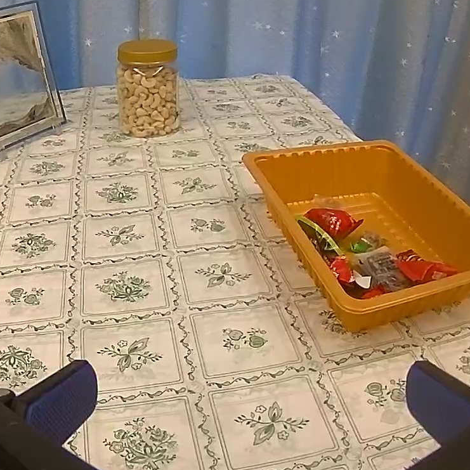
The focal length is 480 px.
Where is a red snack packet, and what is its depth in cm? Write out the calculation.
Pixel: (336, 222)
Endpoints: (318, 208), (351, 232)
Span in the image = √((351 − 318)² + (232 − 208)²) = 41 px
Actual span ≈ 4.4 cm
Depth = focal length × actual span / span in the image = 480 × 4.4 / 41 = 51.5 cm
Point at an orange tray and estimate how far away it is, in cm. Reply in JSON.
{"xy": [378, 184], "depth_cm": 60.9}
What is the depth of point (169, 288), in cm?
45.2
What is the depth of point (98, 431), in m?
0.323
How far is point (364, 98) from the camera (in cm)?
117.5
